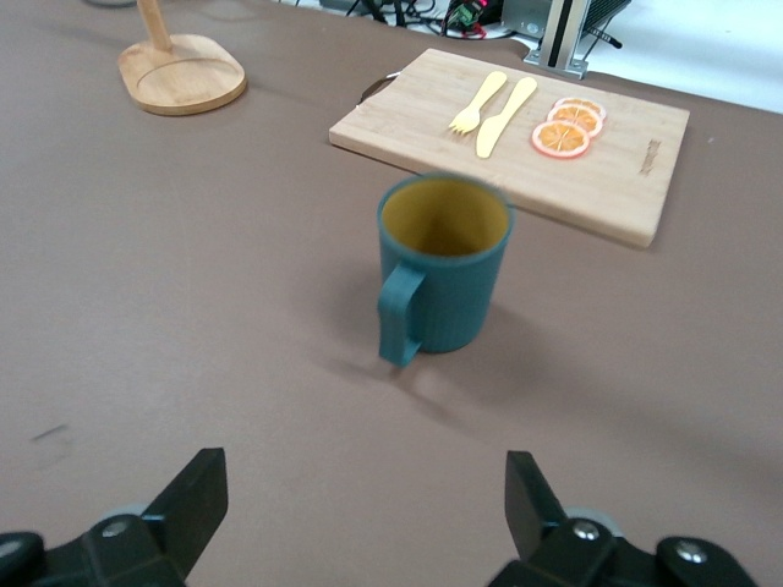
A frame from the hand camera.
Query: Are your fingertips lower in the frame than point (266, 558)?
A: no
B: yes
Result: A
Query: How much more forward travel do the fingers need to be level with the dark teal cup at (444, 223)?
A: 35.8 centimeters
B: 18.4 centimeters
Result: B
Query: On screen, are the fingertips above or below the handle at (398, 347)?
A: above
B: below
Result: B
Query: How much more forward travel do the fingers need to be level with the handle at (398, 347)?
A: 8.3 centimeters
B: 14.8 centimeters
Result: B
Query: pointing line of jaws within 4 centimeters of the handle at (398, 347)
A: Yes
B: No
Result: A
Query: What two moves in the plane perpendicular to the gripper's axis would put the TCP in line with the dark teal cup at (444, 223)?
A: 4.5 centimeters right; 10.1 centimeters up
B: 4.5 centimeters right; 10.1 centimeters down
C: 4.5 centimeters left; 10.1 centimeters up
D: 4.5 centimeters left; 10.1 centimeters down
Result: A
